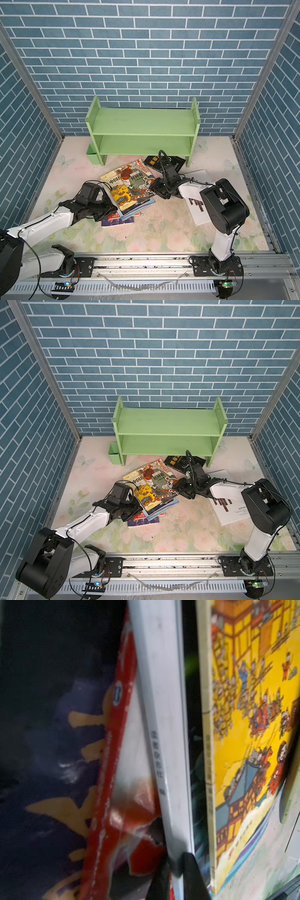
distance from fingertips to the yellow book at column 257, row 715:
8 cm
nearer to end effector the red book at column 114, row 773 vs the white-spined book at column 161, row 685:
the red book
